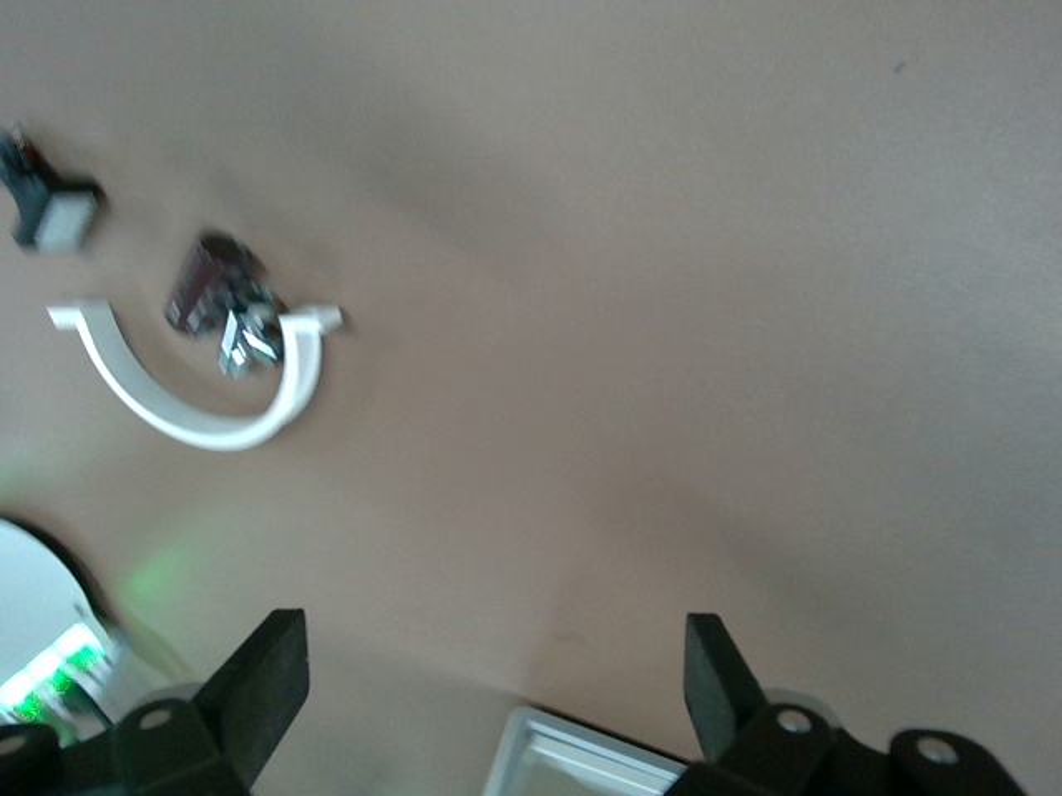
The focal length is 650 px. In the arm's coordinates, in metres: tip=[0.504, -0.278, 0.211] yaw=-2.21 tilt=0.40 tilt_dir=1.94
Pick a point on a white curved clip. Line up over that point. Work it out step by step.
White curved clip: at (193, 427)
Spot straight below the gripper: (601, 359)
Offset right in the image ≈ -0.272 m
Offset up in the image ≈ -0.061 m
Image right, in the arm's axes = (cos(yaw), sin(yaw)) = (cos(-2.21), sin(-2.21)) = (-0.597, -0.803)
Image up, in the arm's axes = (-sin(yaw), cos(yaw)) = (0.803, -0.597)
Move = offset right × image right + offset up × image up = -0.272 × (-0.597, -0.803) + (-0.061) × (0.803, -0.597) = (0.113, 0.255) m
New position = tip + move = (0.504, -0.278) + (0.113, 0.255) = (0.617, -0.023) m
Distance to move = √(0.113² + 0.255²) = 0.279 m
Lined up before the move (within 0.02 m)? 0.279 ≥ 0.02, so no
